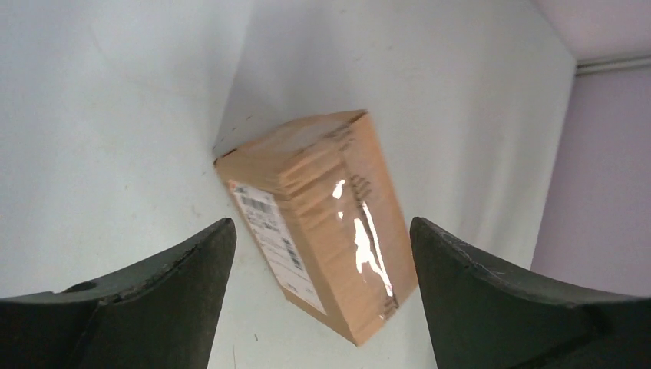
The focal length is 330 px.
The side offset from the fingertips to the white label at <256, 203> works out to 6 centimetres to the left.
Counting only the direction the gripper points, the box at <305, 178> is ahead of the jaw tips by 7 centimetres.
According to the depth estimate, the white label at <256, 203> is 27 centimetres from the camera.
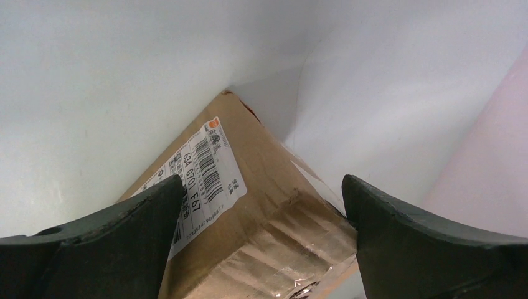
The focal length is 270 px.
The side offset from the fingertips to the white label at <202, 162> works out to 3 centimetres to the left.
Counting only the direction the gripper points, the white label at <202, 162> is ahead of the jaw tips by 1 centimetre.
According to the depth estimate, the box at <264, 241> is 10 centimetres from the camera.
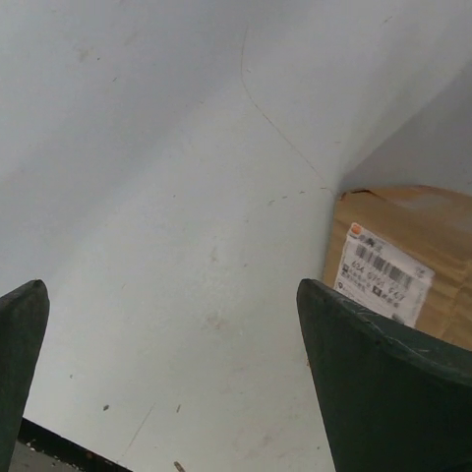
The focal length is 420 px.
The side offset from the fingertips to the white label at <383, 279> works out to 14 centimetres to the right.
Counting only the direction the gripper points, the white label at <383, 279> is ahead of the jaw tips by 8 centimetres.
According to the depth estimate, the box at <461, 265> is 23 centimetres from the camera.
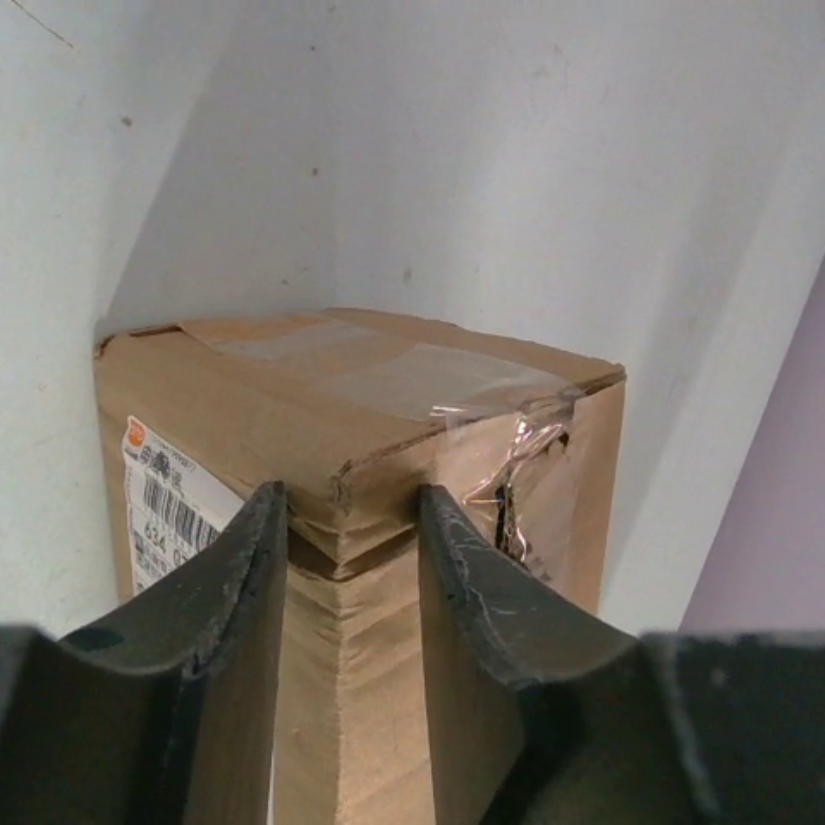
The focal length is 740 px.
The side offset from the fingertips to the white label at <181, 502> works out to 4 centimetres to the left.
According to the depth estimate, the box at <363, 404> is 15 centimetres from the camera.
